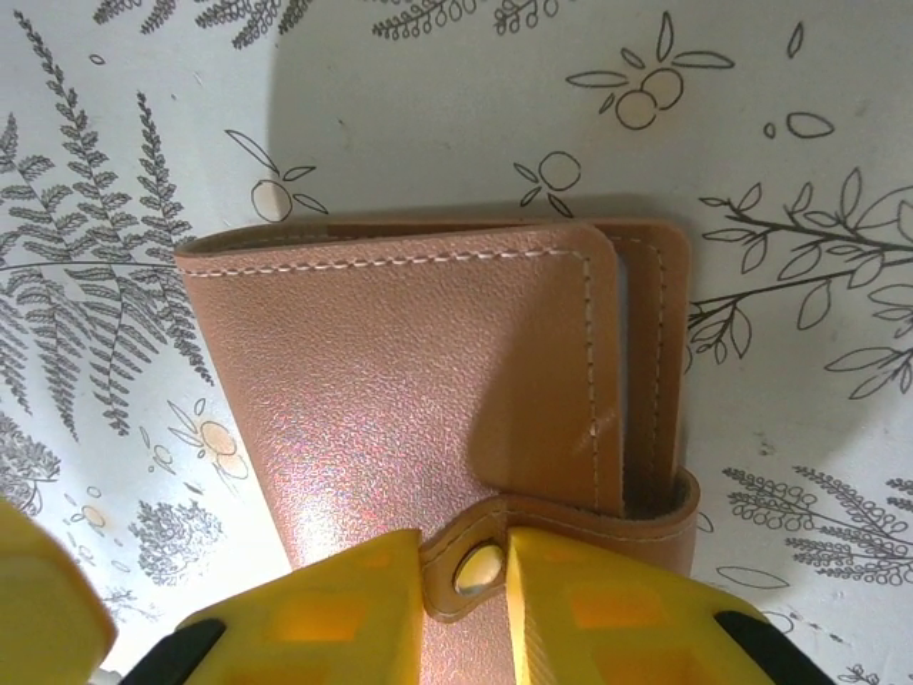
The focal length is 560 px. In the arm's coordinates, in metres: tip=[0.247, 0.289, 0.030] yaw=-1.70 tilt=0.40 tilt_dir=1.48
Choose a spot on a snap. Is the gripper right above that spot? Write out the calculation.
Snap: pixel (478, 570)
Spot straight below the gripper: (467, 554)
Offset right in the image ≈ 0.003 m
Offset up in the image ≈ 0.002 m
Image right, in the arm's axes = (cos(yaw), sin(yaw)) = (cos(-1.70), sin(-1.70)) = (-0.129, -0.992)
Image up, in the arm's axes = (-sin(yaw), cos(yaw)) = (0.992, -0.129)
Move = offset right × image right + offset up × image up = 0.003 × (-0.129, -0.992) + 0.002 × (0.992, -0.129) = (0.002, -0.003) m
Goal = tip + move = (0.247, 0.289) + (0.002, -0.003) = (0.249, 0.286) m
Distance to move = √(0.002² + (-0.003)²) = 0.004 m
Lined up (within 0.02 m)? 0.004 < 0.02, so yes
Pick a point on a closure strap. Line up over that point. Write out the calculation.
Closure strap: pixel (614, 533)
Spot straight below the gripper: (467, 554)
Offset right in the image ≈ 0.023 m
Offset up in the image ≈ 0.012 m
Image right, in the arm's axes = (cos(yaw), sin(yaw)) = (cos(-1.70), sin(-1.70)) = (-0.129, -0.992)
Image up, in the arm's axes = (-sin(yaw), cos(yaw)) = (0.992, -0.129)
Move = offset right × image right + offset up × image up = 0.023 × (-0.129, -0.992) + 0.012 × (0.992, -0.129) = (0.009, -0.024) m
Goal = tip + move = (0.247, 0.289) + (0.009, -0.024) = (0.256, 0.265) m
Distance to move = √(0.009² + (-0.024)²) = 0.026 m
Lined up already (within 0.02 m)? 0.026 ≥ 0.02, so no
